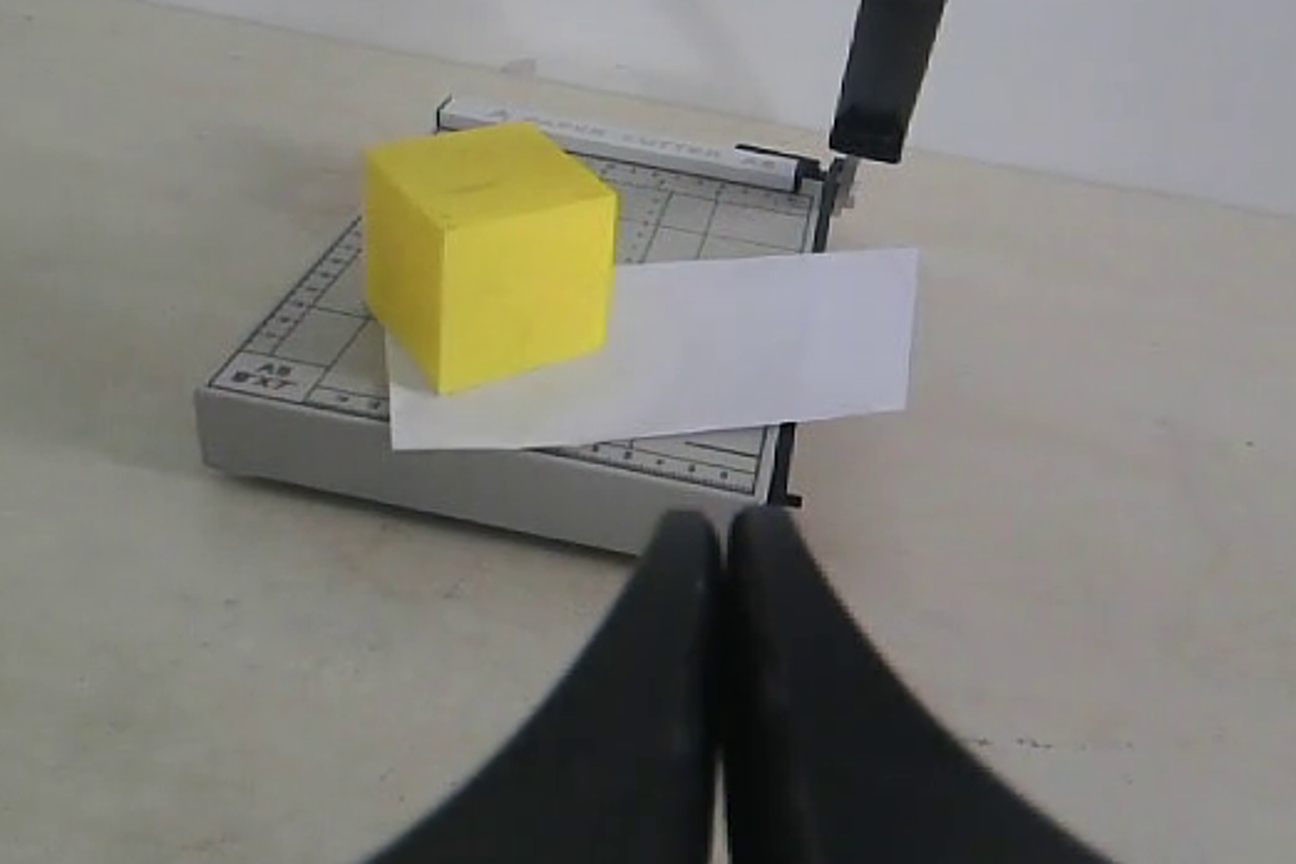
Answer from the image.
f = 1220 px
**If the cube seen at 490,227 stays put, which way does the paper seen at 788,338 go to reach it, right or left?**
left

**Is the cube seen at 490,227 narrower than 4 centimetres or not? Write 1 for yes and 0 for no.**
0

